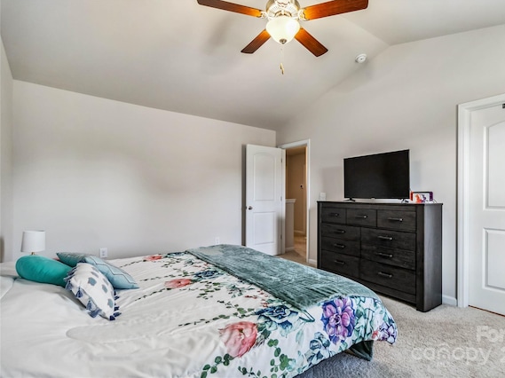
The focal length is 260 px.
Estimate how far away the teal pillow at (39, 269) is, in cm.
132.9
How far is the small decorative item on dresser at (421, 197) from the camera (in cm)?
282.4
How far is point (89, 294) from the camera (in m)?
1.221
